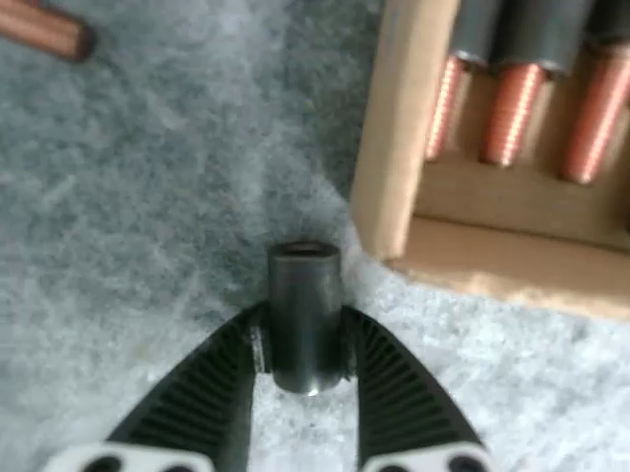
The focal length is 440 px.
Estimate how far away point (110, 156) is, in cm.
9.4
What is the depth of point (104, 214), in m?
0.097
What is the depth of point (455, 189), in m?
0.096
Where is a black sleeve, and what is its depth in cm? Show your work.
Pixel: (306, 294)
Edge pixels: (288, 243), (309, 395)
Apparent size = sqrt((309 - 288)^2 + (395 - 243)^2) = 153 px
Real size: about 3.5 cm
Depth = focal length * real size / apparent size = 440 * 3.5 / 153 = 10.1 cm
